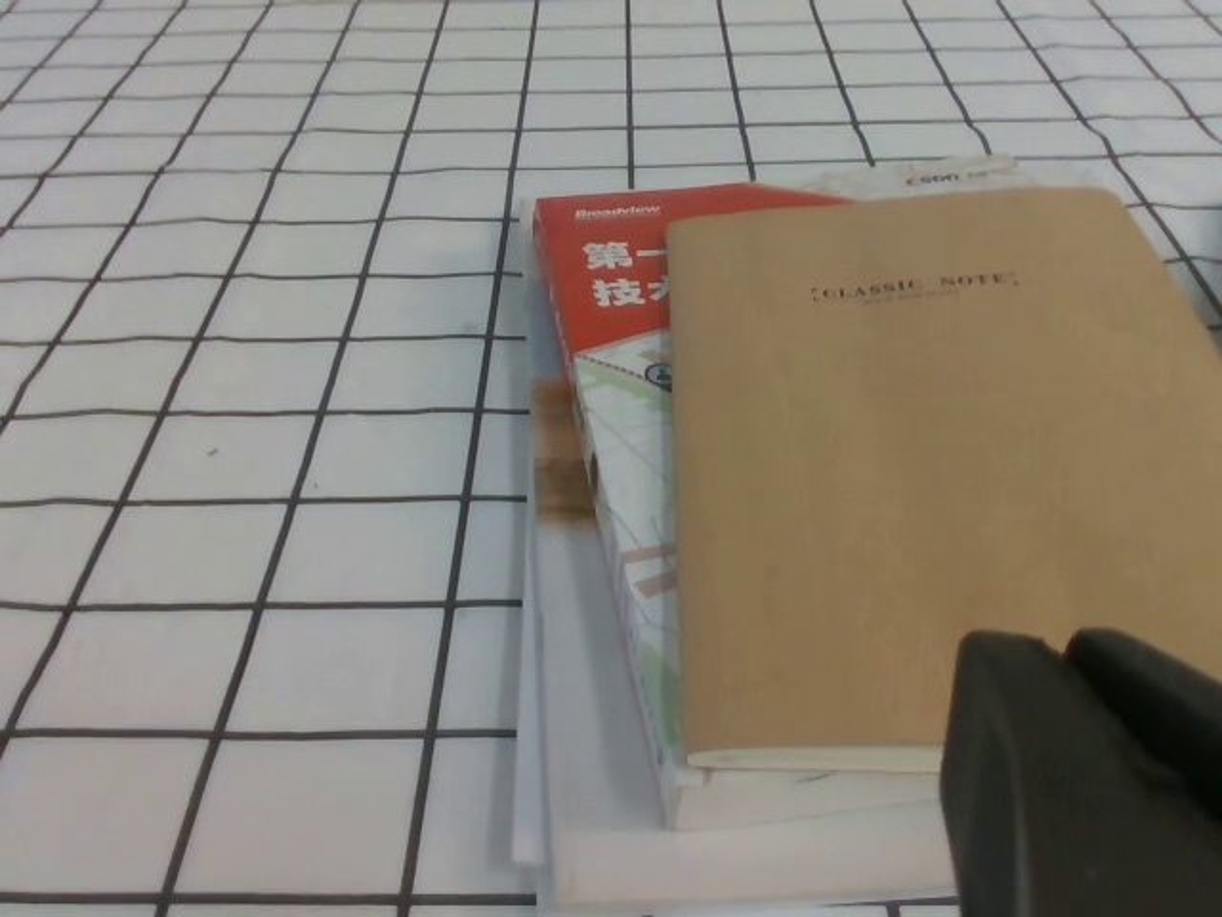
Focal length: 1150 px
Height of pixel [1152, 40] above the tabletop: 0 mm
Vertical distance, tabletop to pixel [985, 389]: 37 mm
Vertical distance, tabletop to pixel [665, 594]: 27 mm
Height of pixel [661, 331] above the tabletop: 26 mm
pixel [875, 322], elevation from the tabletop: 36 mm
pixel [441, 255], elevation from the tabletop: 0 mm
